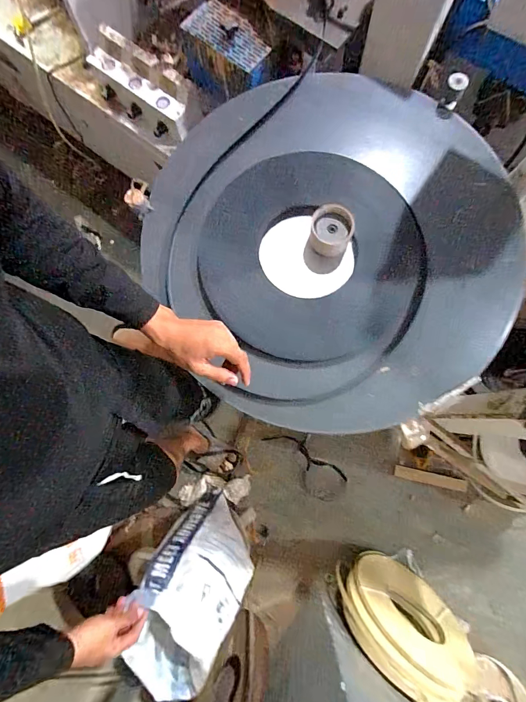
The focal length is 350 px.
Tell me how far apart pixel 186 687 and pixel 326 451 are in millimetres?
882

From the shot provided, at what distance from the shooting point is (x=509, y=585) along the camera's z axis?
145.1 cm

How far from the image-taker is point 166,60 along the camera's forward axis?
1254mm

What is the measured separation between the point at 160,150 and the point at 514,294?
1.173 meters

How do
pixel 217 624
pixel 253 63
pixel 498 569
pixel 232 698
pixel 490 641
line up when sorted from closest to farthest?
pixel 253 63 < pixel 217 624 < pixel 232 698 < pixel 490 641 < pixel 498 569

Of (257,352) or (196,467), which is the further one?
(196,467)

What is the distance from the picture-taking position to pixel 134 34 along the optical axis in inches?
50.19

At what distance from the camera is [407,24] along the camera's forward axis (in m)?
0.793

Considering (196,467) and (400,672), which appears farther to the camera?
(196,467)

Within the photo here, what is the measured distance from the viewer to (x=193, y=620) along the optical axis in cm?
99.8

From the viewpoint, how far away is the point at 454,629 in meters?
1.259

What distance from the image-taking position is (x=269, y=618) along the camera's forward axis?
132.1 cm

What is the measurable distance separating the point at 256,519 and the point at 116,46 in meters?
1.776

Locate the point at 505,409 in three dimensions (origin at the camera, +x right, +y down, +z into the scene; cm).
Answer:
(63.6, 15.4, 89.5)

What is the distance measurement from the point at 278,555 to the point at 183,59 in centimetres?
185.1

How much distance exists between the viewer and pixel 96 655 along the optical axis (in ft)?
1.846

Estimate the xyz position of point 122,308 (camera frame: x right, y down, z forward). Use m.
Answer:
(-0.217, -0.065, 0.549)

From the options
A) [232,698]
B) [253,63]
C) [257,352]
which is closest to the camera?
[257,352]

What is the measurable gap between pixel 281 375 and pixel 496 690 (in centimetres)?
157.8

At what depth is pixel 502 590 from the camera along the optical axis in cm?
144.2

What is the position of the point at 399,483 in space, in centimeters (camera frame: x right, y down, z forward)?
(57.6, 56.3, 145.3)

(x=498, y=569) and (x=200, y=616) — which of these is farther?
(x=498, y=569)

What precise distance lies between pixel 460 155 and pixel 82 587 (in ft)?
5.745
